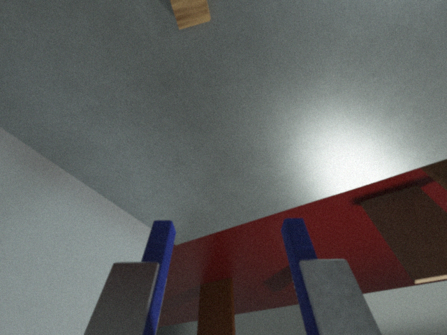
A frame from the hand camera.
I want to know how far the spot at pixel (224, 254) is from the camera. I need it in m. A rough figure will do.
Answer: 2.3 metres, roughly.
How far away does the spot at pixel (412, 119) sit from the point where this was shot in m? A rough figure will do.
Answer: Somewhere near 0.4 metres.
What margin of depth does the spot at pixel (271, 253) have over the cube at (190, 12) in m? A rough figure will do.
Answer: 2.0 metres farther.
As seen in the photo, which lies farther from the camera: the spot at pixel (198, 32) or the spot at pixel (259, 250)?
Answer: The spot at pixel (259, 250) is the farther one.
